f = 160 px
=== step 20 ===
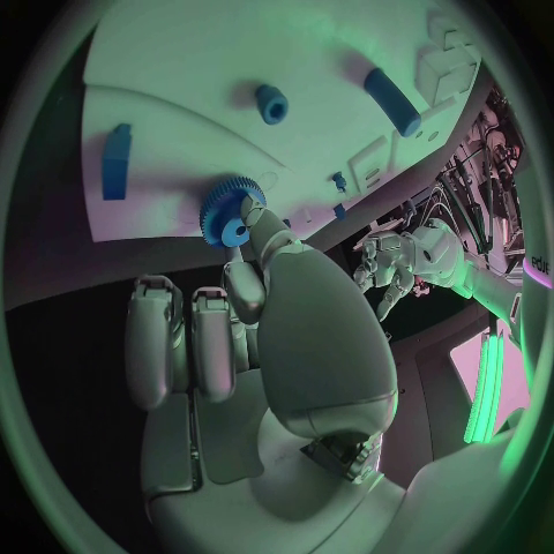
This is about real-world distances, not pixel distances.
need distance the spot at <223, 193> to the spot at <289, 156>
~2.2 inches
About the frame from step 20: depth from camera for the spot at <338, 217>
~10.5 inches
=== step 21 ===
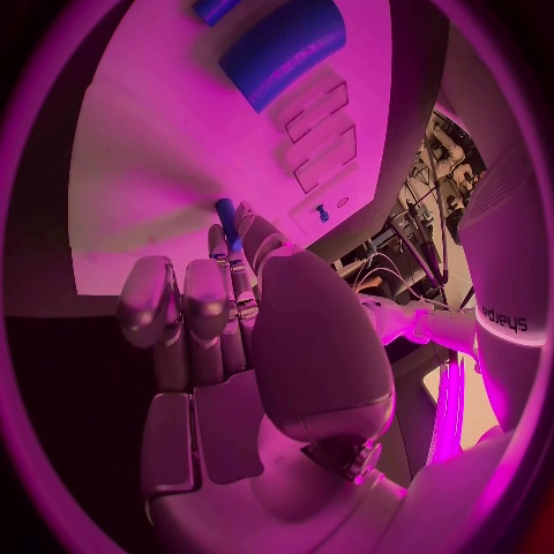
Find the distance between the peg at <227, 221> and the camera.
~5.0 inches
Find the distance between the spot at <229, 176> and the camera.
~4.8 inches
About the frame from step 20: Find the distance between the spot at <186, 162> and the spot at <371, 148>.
~7.3 inches
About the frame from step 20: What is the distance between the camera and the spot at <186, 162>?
~3.2 inches
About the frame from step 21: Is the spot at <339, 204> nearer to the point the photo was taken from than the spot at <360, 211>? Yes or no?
yes
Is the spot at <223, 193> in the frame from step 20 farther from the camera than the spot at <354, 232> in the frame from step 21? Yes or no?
no
